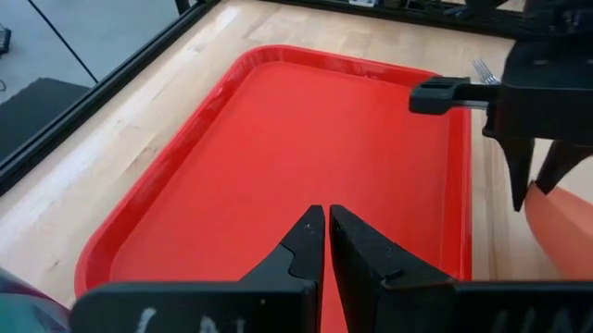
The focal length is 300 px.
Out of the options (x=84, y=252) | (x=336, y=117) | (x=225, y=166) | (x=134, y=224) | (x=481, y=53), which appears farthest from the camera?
(x=481, y=53)

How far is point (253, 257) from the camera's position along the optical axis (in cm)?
29.8

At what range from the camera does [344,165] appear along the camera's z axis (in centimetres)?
37.4

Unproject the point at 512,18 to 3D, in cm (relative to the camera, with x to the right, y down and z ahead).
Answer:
(43.5, -30.7, 60.4)

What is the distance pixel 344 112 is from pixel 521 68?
0.959 feet

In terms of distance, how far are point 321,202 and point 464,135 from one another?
20.6cm

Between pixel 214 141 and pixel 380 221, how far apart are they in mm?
232

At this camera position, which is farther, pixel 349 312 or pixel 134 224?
pixel 134 224

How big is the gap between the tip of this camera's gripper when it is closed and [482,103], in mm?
170

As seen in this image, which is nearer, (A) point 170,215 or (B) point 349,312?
(B) point 349,312

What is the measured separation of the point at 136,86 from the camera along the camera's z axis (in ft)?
1.551

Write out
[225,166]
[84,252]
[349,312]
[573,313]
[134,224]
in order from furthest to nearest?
[225,166], [134,224], [84,252], [349,312], [573,313]

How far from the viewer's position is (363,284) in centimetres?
6.4

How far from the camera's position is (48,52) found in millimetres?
2134

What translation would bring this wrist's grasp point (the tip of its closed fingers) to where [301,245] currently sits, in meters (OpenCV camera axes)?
(-0.010, -0.001, -0.037)

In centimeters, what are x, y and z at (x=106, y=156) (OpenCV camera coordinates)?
(-24.5, -1.6, 37.8)

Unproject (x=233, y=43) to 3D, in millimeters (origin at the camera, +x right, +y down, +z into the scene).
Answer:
(-121, -236, 556)

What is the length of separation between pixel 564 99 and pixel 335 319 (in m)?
0.223

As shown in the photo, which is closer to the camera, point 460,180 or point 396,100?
point 460,180

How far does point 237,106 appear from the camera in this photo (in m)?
0.443

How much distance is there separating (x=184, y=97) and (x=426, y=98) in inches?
14.23

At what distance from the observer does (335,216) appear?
0.092 meters

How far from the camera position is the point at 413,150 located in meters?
0.391

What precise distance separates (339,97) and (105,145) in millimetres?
331

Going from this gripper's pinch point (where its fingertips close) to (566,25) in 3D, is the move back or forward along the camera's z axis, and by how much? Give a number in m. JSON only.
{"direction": "forward", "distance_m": 0.042}

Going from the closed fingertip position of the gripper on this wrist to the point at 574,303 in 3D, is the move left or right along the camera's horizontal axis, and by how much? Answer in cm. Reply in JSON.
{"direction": "right", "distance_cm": 2.2}

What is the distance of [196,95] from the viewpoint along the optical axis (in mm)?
458
